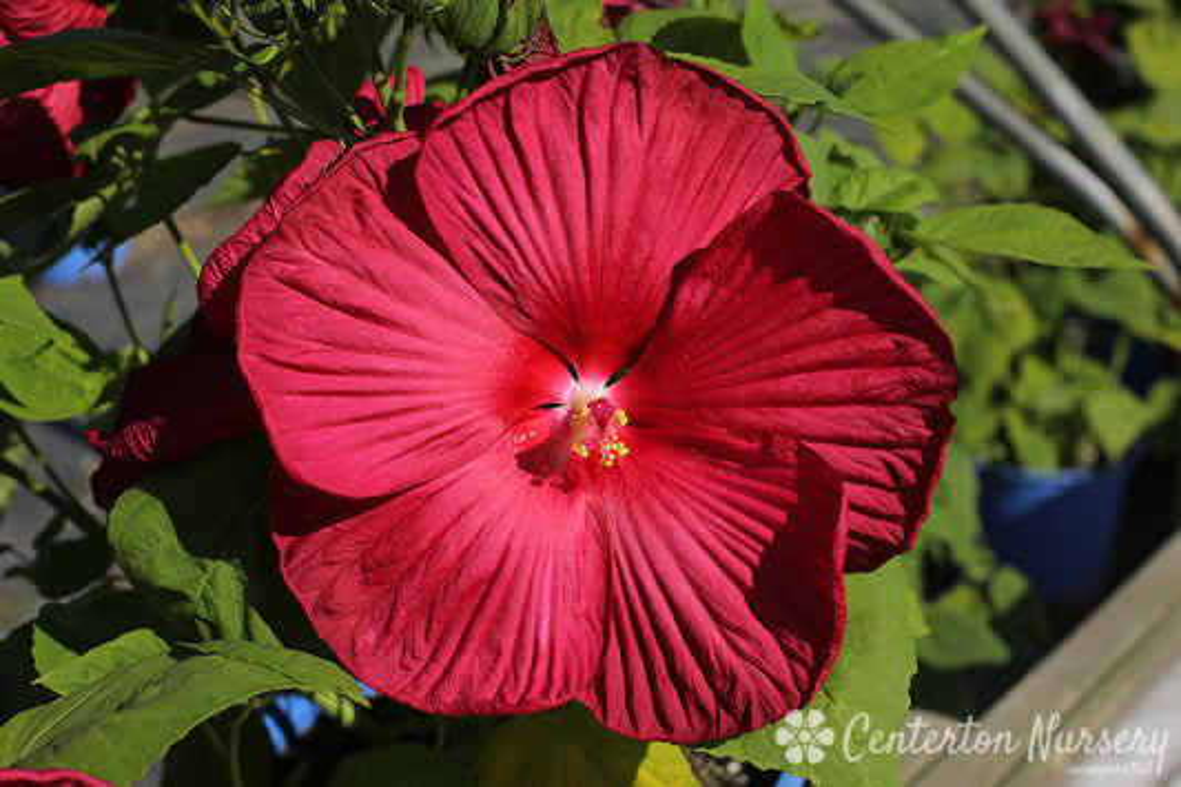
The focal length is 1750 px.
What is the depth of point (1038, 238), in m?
0.624
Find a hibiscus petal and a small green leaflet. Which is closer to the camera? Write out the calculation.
Hibiscus petal: at (597, 191), depth ≈ 50.3 cm
Small green leaflet: at (1027, 236), depth ≈ 62.5 cm
Compare the depths: 50.3 < 62.5
Closer: hibiscus petal
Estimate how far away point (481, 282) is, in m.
0.512
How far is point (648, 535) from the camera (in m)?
0.524
